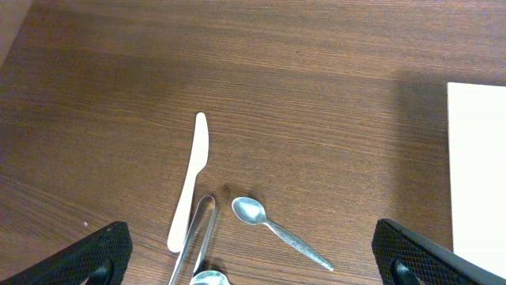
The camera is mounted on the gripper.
The left-right offset of the small spoon at [272, 226] with respect to the end effector is 0.022 m right.
Depth-wise, along the approach, the small spoon at [272, 226] lies in front of the fingers by 0.158 m.
Measured at the fingertips, my distance to the knife at [190, 182] is 0.249 m.
